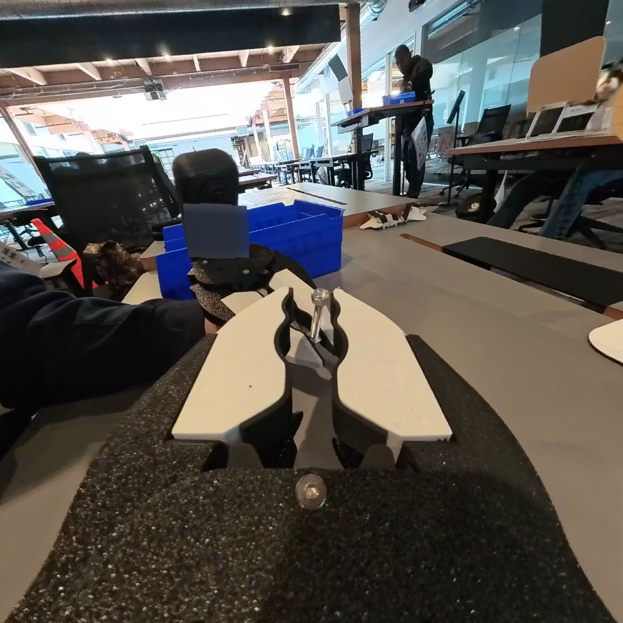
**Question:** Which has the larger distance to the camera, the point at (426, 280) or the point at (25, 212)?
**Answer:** The point at (25, 212)

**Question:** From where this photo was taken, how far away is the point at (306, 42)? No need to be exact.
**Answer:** 4.1m

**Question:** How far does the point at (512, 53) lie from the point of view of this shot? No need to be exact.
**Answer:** 3.4m

